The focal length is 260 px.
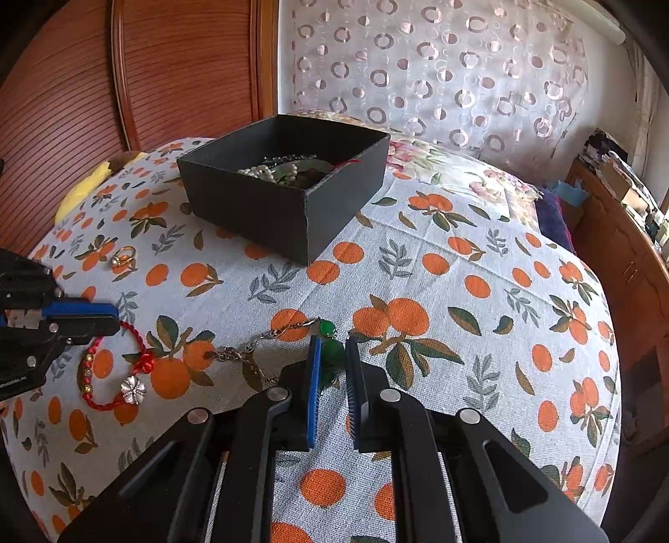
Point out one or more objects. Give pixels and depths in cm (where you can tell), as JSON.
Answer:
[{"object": "orange-print cloth", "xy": [418, 272], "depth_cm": 16.7}, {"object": "black open box", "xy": [289, 188], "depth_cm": 12.3}, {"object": "silver chain bracelet", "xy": [250, 351]}, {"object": "gold ring", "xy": [123, 257]}, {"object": "yellow cloth", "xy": [84, 188]}, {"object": "wooden headboard", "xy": [125, 84]}]

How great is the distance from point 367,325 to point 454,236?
4.57 inches

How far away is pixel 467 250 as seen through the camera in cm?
18.4

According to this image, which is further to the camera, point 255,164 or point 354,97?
point 354,97

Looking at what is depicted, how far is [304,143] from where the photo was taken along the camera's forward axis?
22.9 cm

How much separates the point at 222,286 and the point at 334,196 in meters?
0.09

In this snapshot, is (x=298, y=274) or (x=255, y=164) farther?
(x=255, y=164)

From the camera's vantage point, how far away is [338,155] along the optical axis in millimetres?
218

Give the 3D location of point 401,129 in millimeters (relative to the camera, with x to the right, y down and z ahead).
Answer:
(523, -1169, 1682)

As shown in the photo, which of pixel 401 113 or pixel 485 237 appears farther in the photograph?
pixel 401 113

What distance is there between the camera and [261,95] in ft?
3.46

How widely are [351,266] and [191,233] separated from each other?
13.0 centimetres

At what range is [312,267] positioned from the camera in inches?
6.50

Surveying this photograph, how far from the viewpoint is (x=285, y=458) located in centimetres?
9.3

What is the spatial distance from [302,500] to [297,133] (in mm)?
284

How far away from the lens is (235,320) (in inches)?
5.41

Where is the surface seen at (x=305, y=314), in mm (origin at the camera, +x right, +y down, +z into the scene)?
(-15, 18, 143)

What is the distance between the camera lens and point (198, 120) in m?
0.80
